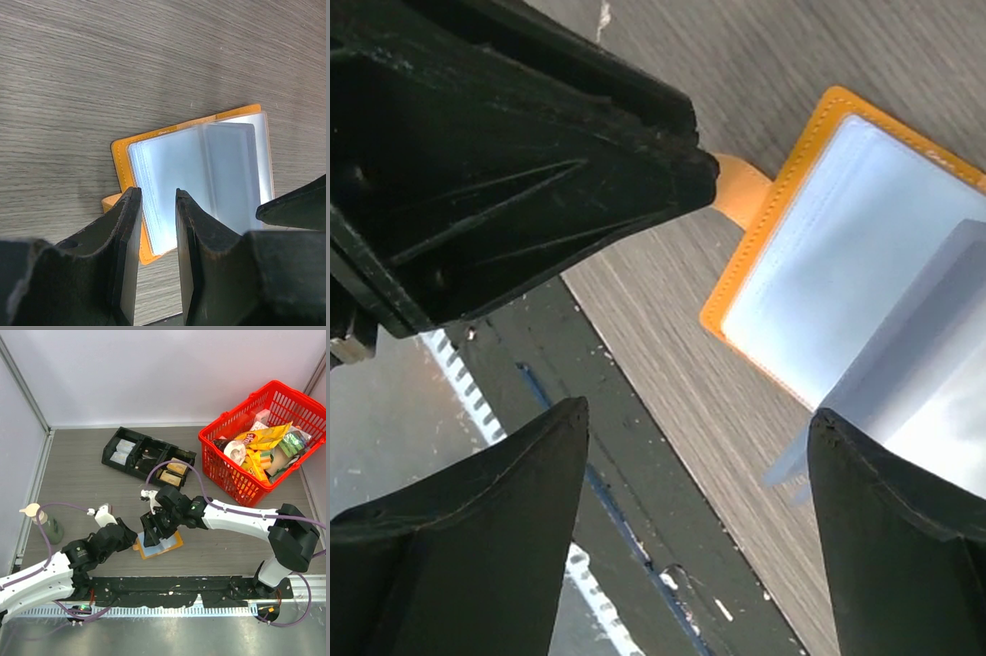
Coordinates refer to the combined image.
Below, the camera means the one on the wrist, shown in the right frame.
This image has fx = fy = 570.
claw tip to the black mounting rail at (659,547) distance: 171 millimeters
